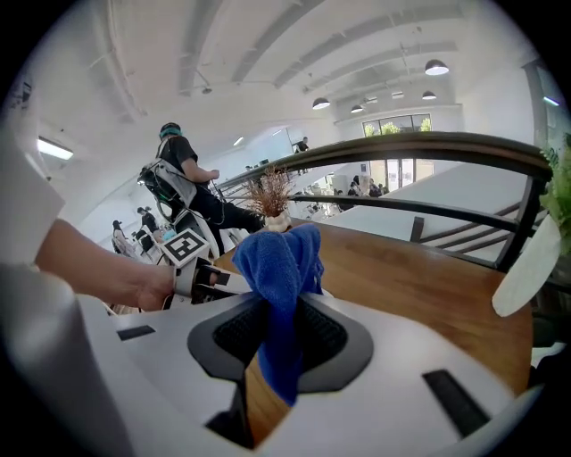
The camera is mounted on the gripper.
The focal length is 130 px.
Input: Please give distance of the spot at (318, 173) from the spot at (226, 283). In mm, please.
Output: That's roughly 5730 millimetres.
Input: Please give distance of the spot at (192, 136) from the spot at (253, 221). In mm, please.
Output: That's roughly 3469 millimetres.
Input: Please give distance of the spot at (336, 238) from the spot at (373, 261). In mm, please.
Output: That's roughly 148 millimetres.
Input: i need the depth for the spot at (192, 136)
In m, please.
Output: Approximately 2.661 metres.
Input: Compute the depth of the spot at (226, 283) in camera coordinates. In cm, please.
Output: Estimated at 18.6 centimetres.
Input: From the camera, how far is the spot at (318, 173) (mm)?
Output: Approximately 5253 millimetres.
